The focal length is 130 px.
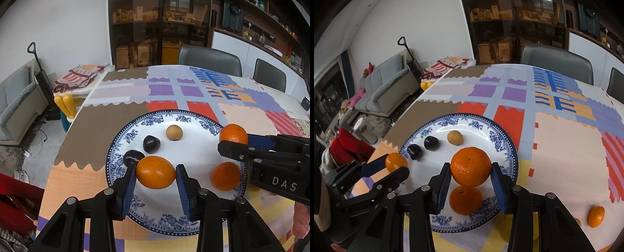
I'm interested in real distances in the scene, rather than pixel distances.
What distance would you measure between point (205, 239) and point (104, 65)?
1.600 m

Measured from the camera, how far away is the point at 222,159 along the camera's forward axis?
18.4cm

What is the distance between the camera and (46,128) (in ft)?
4.185

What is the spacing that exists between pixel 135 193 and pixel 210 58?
635 millimetres

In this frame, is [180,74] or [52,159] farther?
[52,159]

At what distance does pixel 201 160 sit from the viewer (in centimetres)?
18.6

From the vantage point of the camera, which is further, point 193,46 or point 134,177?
point 193,46

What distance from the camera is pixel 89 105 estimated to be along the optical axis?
0.301 metres

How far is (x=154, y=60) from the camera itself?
1125mm

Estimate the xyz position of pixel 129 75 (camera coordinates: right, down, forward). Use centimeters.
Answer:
(-9.3, -18.5, 44.0)

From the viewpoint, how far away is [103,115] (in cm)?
26.8

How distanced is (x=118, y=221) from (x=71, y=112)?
1.106 meters

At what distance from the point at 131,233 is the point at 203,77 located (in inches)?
20.11

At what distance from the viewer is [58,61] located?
3.743ft

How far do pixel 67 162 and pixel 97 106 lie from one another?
0.161 meters

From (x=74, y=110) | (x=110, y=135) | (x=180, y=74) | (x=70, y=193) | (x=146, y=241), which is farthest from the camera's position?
(x=74, y=110)

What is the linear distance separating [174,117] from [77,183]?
20.6cm

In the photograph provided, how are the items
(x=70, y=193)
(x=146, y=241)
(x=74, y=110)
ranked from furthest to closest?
(x=74, y=110)
(x=70, y=193)
(x=146, y=241)

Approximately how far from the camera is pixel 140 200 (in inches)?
5.39

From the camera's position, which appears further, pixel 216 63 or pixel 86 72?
pixel 86 72

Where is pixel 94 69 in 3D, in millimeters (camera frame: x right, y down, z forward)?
(-601, -576, 1119)

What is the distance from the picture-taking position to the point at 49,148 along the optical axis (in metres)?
1.065

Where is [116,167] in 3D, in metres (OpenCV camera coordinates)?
(-0.053, 0.057, 0.167)
